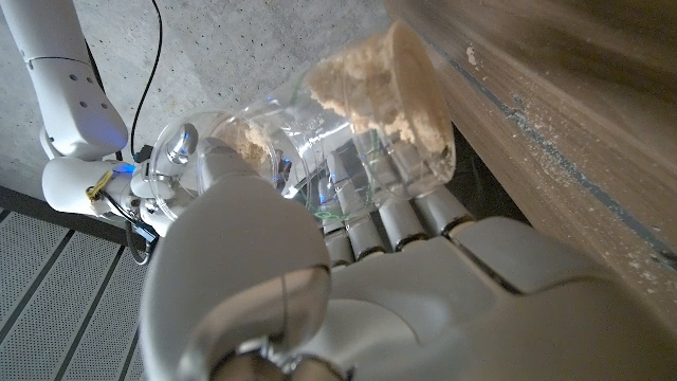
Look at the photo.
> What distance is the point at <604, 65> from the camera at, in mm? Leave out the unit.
133
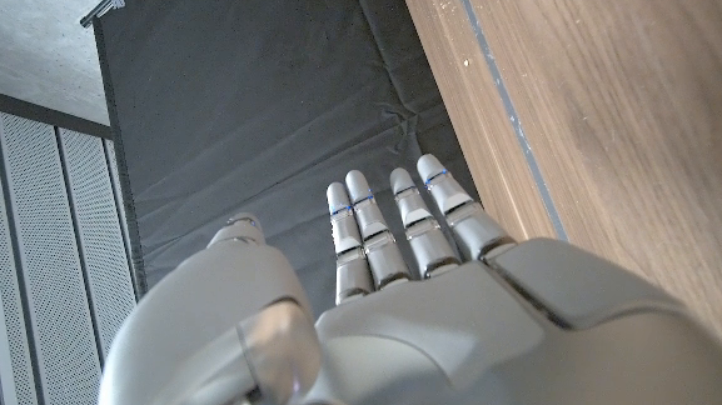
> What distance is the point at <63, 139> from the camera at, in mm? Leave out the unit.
1279
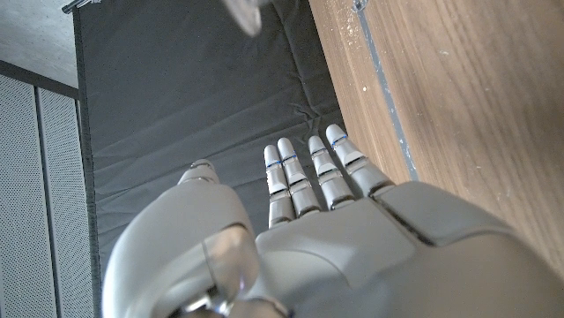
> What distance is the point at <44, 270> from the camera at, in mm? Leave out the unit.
993
